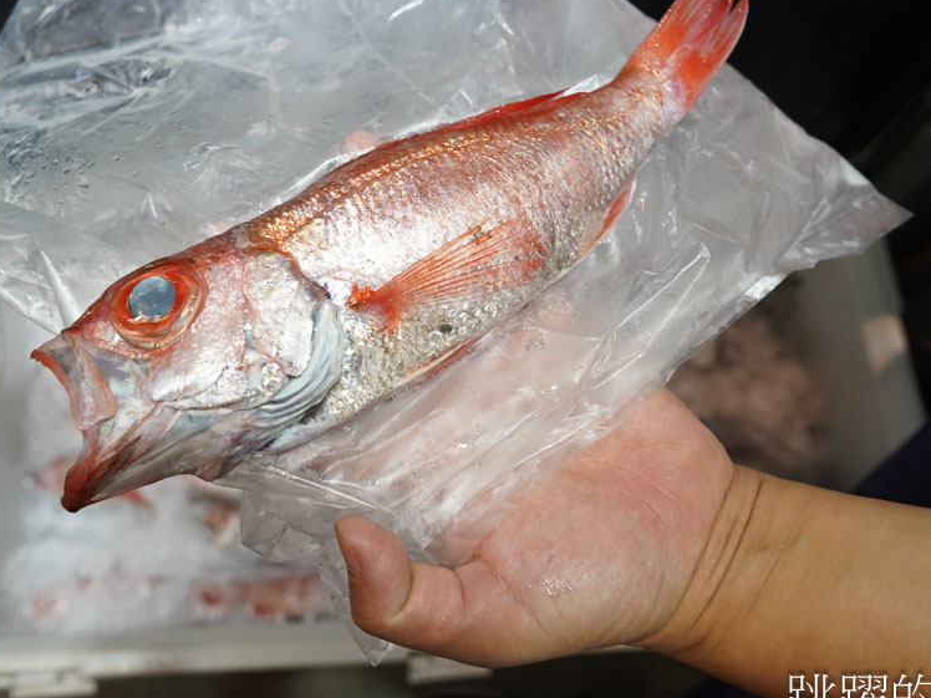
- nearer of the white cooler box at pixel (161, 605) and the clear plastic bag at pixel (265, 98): the clear plastic bag
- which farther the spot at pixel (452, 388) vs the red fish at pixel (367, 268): the spot at pixel (452, 388)
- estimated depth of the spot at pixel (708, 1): 0.400 metres
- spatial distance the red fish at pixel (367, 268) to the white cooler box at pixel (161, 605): 0.330 metres
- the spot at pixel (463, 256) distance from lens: 0.348 metres
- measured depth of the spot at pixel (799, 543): 0.360 metres
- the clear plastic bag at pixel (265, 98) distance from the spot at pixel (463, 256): 0.120 metres
